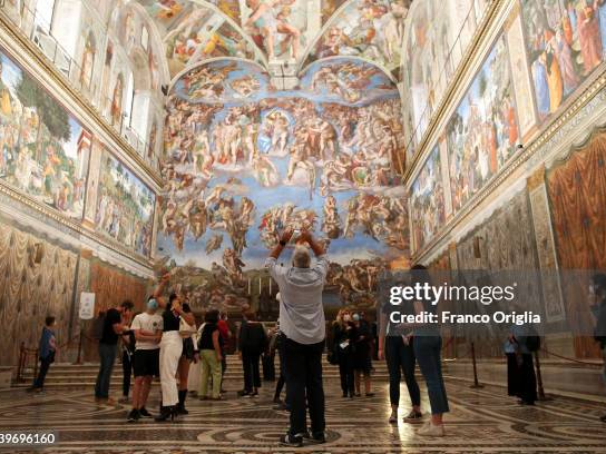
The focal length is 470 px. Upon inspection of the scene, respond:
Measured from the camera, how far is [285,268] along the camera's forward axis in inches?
155

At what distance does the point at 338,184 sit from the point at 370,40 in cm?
707

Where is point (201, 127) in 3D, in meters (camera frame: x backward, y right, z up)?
(-22.84, -4.92, 4.82)

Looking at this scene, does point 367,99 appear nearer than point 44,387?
No

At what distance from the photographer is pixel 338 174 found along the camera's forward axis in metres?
21.8

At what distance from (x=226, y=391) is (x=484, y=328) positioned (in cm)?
592

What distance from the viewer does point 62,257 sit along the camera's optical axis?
13805 mm

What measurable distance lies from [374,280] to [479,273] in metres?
8.72

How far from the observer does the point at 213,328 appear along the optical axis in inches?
286

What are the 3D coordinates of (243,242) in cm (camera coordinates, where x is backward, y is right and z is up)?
(-2105, -265, -67)

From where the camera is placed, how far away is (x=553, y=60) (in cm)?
804

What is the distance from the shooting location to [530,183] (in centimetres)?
873

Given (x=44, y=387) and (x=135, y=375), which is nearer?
(x=135, y=375)

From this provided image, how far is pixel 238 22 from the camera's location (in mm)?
21866

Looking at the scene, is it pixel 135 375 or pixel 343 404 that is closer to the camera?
pixel 135 375

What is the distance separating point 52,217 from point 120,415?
9548 millimetres

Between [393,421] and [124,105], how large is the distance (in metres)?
18.2

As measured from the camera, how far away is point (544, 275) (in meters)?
8.03

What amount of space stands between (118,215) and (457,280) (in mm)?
12588

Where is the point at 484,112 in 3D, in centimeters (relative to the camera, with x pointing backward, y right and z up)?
(-1139, 443, 279)

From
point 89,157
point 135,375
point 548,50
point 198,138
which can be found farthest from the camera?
point 198,138

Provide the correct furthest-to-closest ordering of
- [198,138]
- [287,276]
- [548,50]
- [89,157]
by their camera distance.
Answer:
[198,138] > [89,157] > [548,50] > [287,276]

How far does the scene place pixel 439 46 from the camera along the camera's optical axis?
15588mm
